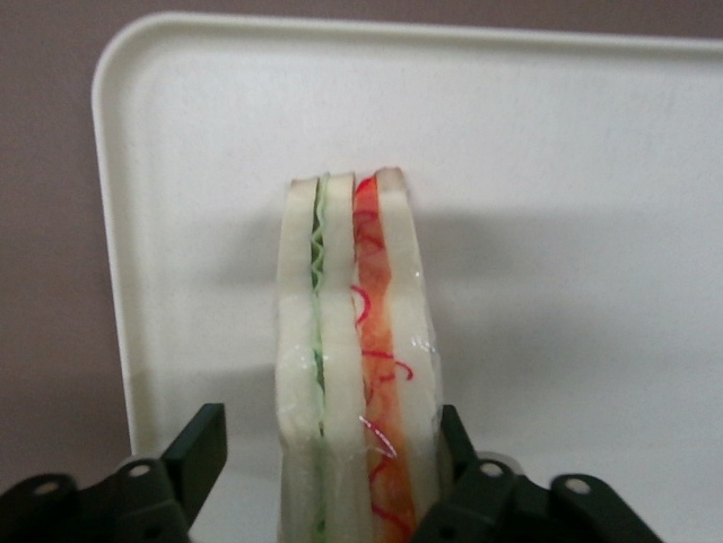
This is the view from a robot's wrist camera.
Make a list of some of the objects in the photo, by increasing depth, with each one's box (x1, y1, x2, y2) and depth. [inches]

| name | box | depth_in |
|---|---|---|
| wrapped sandwich | [276, 169, 441, 543] | 5.3 |
| white tray | [93, 14, 723, 543] | 7.6 |

